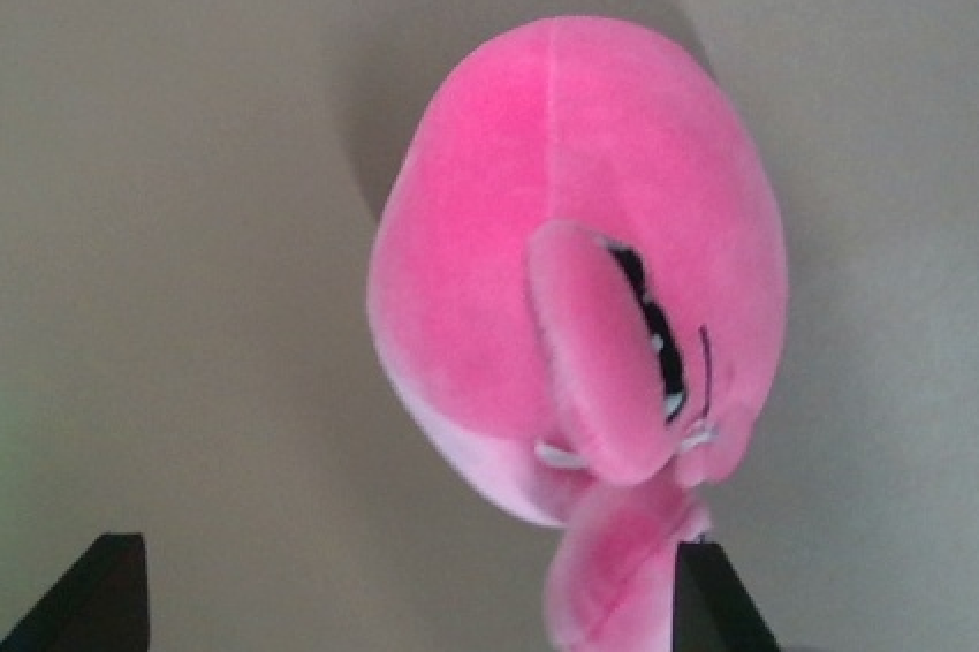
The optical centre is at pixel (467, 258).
**Taking the camera as the origin, where is the pink toy? Express it as x, y, z in centimeters along x right, y down, z forward.**
(2.6, 0.3, 20.3)

**Estimate the offset from the camera to the ear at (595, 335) in centimeters, expressed along x right, y down, z forward.**
(2.8, 1.7, 19.9)

